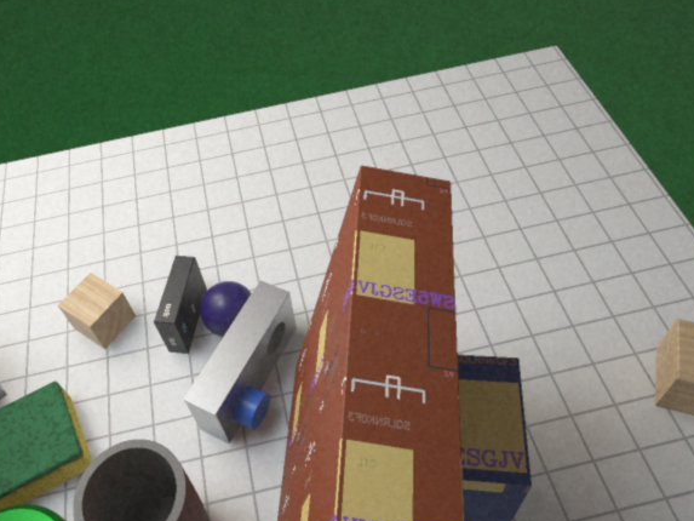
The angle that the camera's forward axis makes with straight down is 35°.
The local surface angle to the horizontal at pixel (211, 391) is 0°.
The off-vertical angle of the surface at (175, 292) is 90°.
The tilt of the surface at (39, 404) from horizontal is 0°.
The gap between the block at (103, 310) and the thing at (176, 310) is 3.6 centimeters.
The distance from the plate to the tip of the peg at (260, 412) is 1.4 centimeters.
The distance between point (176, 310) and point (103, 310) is 6.1 centimeters.
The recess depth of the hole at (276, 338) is 0.6 centimeters.
